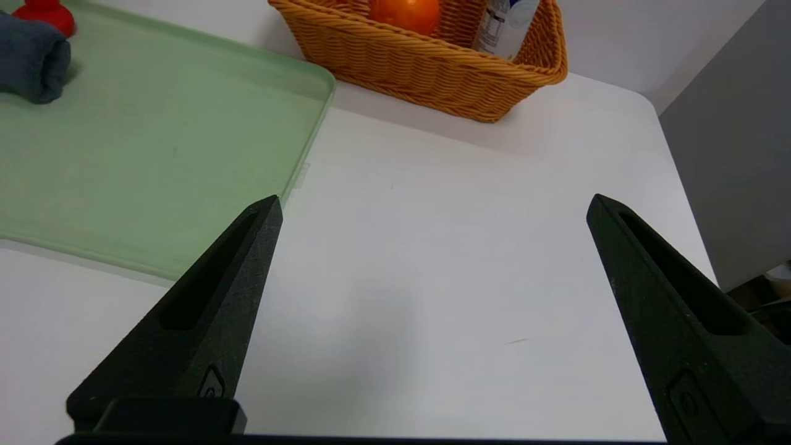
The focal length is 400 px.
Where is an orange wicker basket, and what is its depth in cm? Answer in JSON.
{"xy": [427, 70], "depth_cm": 38.6}
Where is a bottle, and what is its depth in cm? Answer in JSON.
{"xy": [507, 20], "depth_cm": 39.1}
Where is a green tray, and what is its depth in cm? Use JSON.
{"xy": [171, 138], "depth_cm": 34.3}
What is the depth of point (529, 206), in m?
0.38
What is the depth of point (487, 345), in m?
0.29
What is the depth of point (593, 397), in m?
0.29
